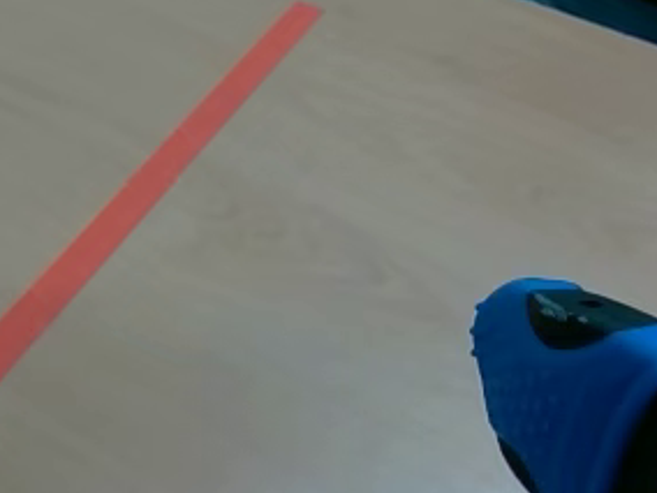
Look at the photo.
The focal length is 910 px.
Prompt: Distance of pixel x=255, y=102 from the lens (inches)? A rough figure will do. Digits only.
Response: 21

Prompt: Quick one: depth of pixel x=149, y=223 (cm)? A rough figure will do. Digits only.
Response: 45

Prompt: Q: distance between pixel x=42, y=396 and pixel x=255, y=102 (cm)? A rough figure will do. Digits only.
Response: 22

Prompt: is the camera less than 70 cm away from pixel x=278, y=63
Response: Yes.

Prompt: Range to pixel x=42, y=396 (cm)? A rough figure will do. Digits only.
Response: 37

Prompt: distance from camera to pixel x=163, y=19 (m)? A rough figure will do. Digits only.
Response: 0.56

